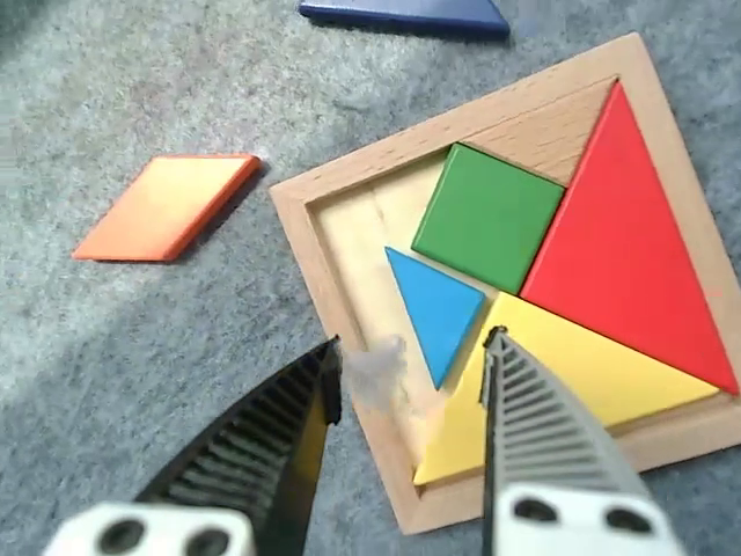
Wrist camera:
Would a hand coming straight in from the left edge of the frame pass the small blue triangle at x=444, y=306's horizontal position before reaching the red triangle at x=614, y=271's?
yes

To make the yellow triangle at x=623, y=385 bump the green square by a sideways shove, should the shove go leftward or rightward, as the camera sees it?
leftward

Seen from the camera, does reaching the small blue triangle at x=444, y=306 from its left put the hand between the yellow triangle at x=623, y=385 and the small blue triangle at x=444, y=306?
no

